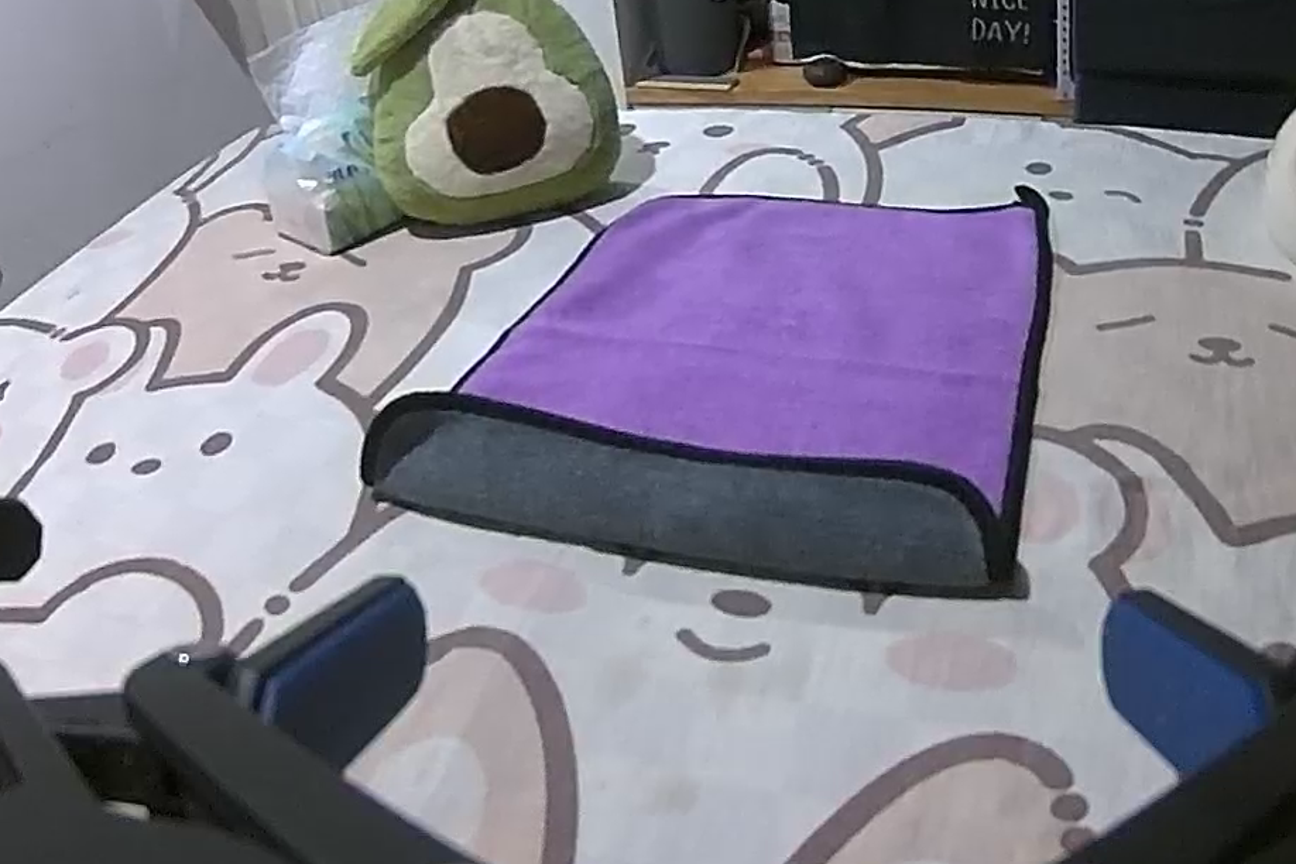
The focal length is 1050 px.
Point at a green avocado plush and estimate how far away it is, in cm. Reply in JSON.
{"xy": [497, 109], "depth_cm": 69.4}
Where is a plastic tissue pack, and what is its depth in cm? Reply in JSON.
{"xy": [325, 192], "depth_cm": 68.9}
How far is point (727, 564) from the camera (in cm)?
42.4
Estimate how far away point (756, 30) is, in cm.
255.2
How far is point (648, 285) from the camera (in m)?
0.619
